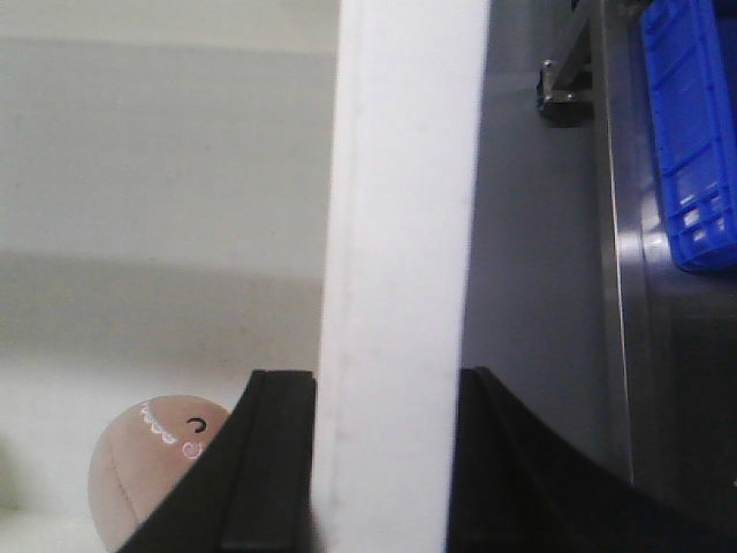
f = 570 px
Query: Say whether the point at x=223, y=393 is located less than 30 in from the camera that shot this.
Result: Yes
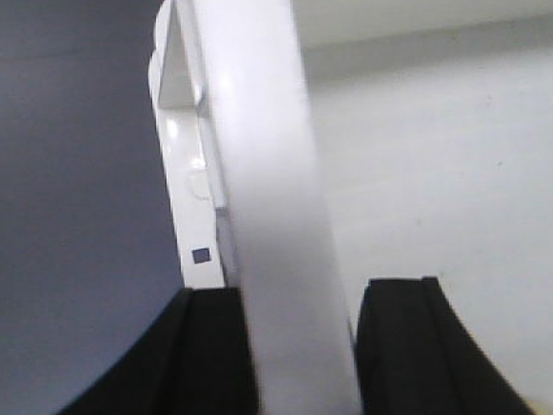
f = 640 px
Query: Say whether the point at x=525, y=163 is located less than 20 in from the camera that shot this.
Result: Yes
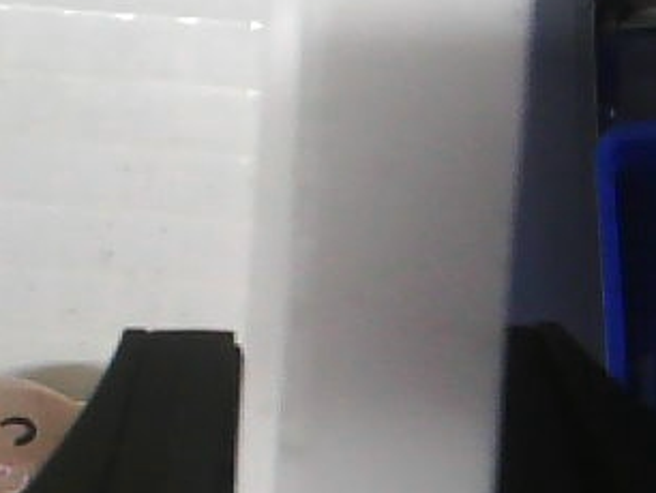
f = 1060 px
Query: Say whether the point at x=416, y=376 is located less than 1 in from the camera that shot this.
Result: No
